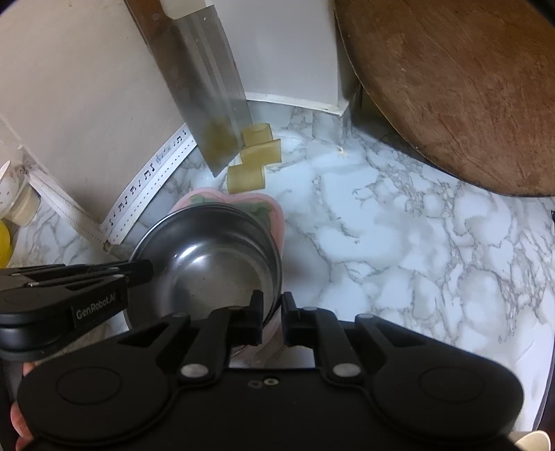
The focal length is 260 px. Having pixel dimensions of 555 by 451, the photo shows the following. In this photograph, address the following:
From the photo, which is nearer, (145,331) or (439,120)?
(145,331)

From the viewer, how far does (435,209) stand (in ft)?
0.815

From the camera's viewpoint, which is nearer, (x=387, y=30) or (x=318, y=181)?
(x=387, y=30)

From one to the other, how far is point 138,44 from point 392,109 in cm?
26.1

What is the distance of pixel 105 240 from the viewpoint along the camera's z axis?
22.1cm

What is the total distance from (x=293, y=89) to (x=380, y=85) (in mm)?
106

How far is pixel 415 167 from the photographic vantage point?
0.280m

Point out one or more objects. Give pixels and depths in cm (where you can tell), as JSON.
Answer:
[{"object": "cup", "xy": [14, 193]}, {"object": "round wooden board", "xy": [457, 83], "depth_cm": 16.3}, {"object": "pink bowl", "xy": [266, 208], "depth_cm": 18.0}, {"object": "steel bowl", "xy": [212, 256], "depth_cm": 19.8}]

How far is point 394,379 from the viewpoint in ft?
0.165

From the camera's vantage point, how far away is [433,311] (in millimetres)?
198

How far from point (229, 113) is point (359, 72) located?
0.160 metres

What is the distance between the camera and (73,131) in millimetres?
150

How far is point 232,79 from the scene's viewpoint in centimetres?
26.4

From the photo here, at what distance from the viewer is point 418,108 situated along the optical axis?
0.212 metres

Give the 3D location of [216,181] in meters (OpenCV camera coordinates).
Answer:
(-0.071, -0.069, 0.312)

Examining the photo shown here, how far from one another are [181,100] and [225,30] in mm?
104

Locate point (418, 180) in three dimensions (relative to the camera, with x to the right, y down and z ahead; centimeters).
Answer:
(17.4, -6.8, 27.0)

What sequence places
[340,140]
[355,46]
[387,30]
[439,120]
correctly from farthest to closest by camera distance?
[340,140]
[439,120]
[355,46]
[387,30]
